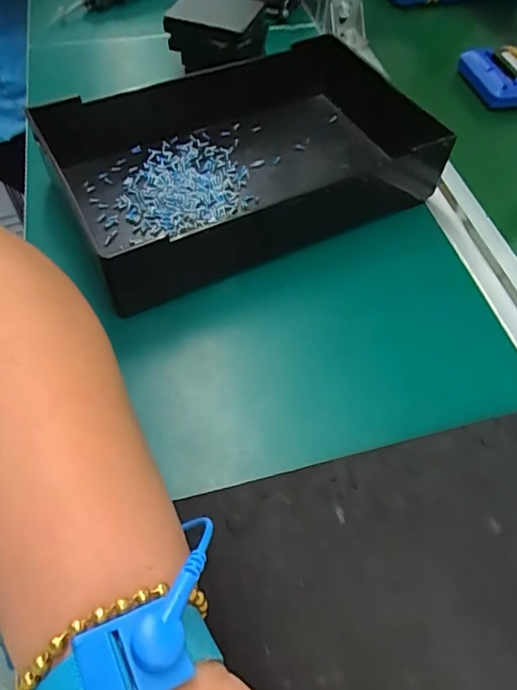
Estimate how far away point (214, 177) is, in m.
0.356
